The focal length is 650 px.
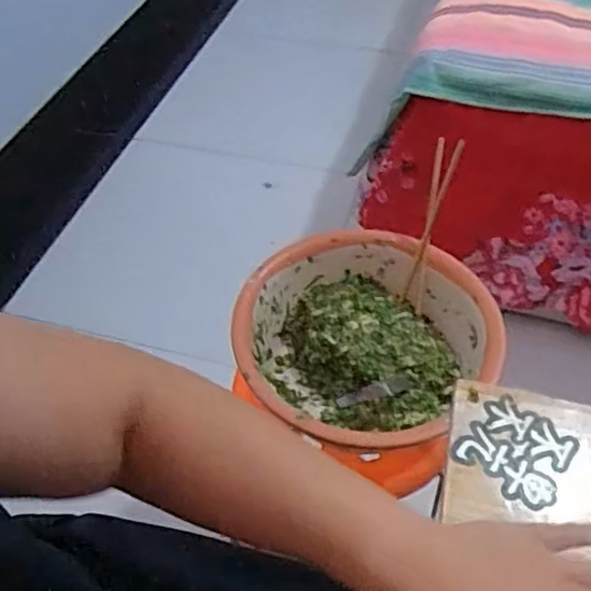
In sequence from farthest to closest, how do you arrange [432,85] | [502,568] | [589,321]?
1. [589,321]
2. [432,85]
3. [502,568]

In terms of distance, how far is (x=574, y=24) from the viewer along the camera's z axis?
39.04 inches

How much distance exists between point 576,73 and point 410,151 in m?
0.25

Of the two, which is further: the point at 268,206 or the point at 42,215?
the point at 268,206

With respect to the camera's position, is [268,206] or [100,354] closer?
[100,354]

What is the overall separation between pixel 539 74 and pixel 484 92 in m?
0.08

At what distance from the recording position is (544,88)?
913 mm

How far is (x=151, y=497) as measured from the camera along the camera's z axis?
397 millimetres

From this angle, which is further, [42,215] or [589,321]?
[42,215]

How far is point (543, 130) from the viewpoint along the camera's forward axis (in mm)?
933

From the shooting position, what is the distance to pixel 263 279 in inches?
29.89

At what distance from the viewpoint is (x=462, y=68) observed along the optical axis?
0.93 m

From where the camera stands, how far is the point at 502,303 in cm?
117.5

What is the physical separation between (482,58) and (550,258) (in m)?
0.36

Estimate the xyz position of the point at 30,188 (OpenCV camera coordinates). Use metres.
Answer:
(-0.577, -0.232, 1.397)

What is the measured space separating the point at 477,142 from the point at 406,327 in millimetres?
353

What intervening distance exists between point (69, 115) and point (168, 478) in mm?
1343

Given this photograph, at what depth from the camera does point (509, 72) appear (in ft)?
2.99

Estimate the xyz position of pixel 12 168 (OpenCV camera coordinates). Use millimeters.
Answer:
(-614, -276, 1391)

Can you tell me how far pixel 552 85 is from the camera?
0.91m

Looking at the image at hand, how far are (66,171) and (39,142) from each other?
9.0cm

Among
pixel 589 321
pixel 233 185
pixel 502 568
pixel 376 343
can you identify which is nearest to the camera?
pixel 502 568

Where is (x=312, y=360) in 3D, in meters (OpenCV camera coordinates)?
(0.021, 0.078, 0.782)
